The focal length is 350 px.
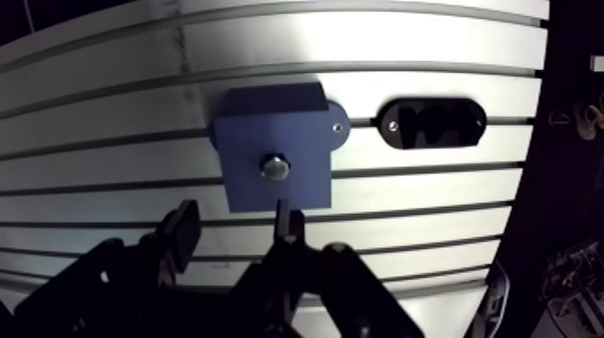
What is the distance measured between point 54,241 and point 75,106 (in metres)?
0.20

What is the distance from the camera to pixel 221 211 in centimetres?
33.6

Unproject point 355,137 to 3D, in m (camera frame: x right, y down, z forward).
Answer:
(0.050, -0.036, 0.296)

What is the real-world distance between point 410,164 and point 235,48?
0.611ft

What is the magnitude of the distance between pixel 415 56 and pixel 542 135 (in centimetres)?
153.1

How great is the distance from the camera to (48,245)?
36.4 centimetres

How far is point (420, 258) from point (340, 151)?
17.1cm

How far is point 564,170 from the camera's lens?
143.7 centimetres

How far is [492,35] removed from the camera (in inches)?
9.68

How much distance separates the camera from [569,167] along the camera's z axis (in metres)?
1.43

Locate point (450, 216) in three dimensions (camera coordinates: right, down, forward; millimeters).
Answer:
(164, 41, 344)

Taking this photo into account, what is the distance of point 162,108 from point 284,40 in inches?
4.72

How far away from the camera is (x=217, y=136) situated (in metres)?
0.22

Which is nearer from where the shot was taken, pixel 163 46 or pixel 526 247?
pixel 163 46

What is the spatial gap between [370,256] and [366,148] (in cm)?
13.3

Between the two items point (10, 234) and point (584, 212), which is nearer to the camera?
point (10, 234)

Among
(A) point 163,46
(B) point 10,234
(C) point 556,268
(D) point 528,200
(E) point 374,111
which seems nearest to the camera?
(A) point 163,46

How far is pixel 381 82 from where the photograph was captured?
0.27m

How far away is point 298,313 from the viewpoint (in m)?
0.41

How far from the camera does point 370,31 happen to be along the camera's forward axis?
249mm

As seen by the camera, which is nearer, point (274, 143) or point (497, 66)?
point (274, 143)

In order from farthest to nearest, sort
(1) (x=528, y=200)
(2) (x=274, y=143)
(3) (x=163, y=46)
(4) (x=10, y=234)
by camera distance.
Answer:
(1) (x=528, y=200) > (4) (x=10, y=234) > (3) (x=163, y=46) > (2) (x=274, y=143)

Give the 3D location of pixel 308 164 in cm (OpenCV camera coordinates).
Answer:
(0.7, -1.0, 23.0)
